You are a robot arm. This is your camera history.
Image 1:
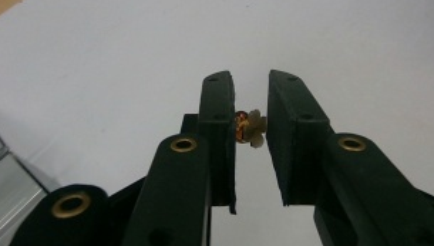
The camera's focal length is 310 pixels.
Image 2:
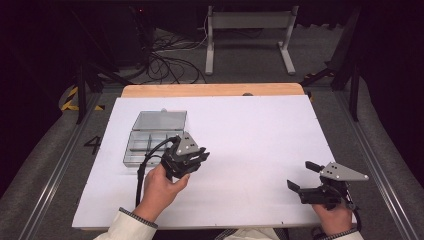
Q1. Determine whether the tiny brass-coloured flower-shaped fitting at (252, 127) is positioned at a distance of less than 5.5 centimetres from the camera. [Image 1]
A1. No

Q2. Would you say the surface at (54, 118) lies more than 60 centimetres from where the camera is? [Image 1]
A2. No

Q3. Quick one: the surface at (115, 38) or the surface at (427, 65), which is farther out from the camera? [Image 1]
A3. surface at (115, 38)

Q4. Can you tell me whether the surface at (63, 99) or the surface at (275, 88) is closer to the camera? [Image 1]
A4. surface at (275, 88)

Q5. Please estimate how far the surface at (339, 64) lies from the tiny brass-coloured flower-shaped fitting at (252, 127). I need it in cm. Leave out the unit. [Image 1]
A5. 19.8

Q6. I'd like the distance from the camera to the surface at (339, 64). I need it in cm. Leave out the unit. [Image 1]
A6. 26.7

